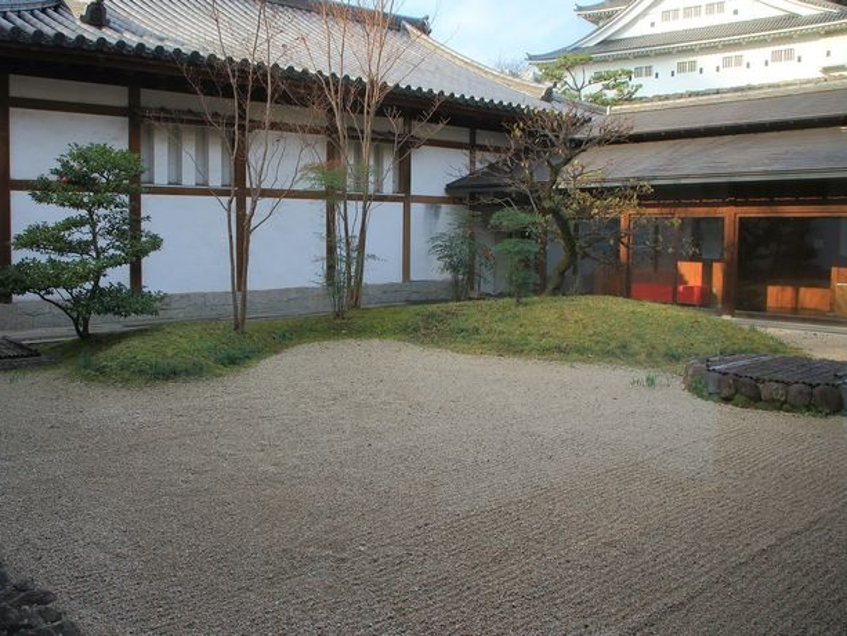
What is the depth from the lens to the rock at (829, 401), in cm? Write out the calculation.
Edges: (811, 399), (842, 399)
Real size parallel to the image plane ≈ 22.7 cm
Size in pixels = 842 - 811 = 31 px
Focal length ≈ 770 px
Distance from the camera = focal length * real size / size in pixels = 770 * 22.7 / 31 = 563.8 cm
